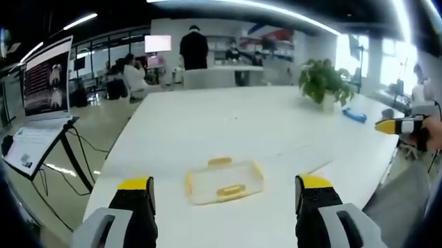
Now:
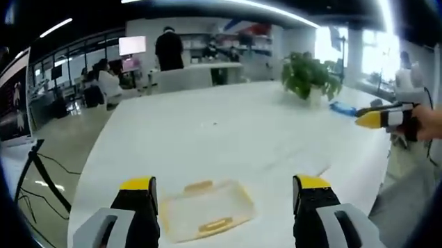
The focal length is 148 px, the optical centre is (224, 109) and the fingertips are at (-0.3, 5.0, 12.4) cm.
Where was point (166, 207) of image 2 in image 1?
[191, 177]
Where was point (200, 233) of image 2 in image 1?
[217, 198]
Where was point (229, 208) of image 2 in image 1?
[244, 179]
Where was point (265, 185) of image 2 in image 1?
[275, 167]
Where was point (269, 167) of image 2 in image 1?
[280, 154]
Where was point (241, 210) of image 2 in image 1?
[253, 182]
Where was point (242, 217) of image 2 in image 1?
[254, 187]
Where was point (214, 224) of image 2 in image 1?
[230, 189]
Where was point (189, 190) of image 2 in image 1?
[212, 164]
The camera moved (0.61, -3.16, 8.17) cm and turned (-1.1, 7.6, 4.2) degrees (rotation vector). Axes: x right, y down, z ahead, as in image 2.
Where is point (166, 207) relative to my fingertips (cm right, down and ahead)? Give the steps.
In image 1: (191, 177)
Lens distortion: too large to triangulate
Depth ≈ 23.1 cm
Right of the camera ≈ -11.6 cm
Down from the camera ≈ 19.6 cm
Offset = (right, down, depth) − fingertips = (-11.6, 19.6, 23.1) − (-0.3, 5.0, 12.4) = (-11.3, 14.6, 10.7) cm
Would the fingertips close on that exact spot? no
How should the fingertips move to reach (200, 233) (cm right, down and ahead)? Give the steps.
In image 1: (217, 198)
Lens distortion: too large to triangulate
Depth ≈ 18.0 cm
Right of the camera ≈ -4.0 cm
Down from the camera ≈ 20.9 cm
Offset = (right, down, depth) − fingertips = (-4.0, 20.9, 18.0) − (-0.3, 5.0, 12.4) = (-3.7, 15.9, 5.6) cm
Would the fingertips close on that exact spot? no
